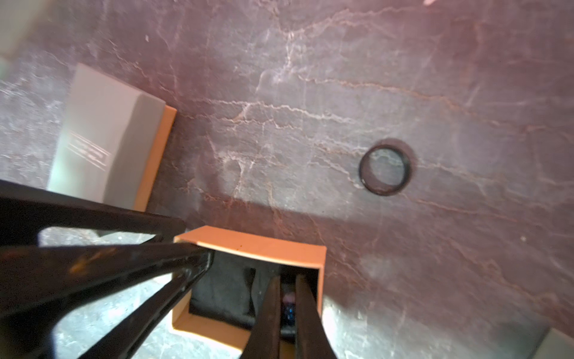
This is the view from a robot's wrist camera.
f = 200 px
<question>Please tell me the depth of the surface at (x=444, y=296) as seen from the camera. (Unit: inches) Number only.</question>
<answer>3.8</answer>
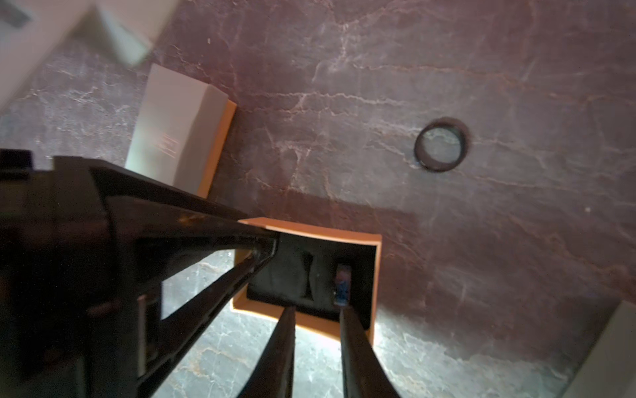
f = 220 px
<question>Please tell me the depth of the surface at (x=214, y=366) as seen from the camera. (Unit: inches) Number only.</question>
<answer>6.3</answer>
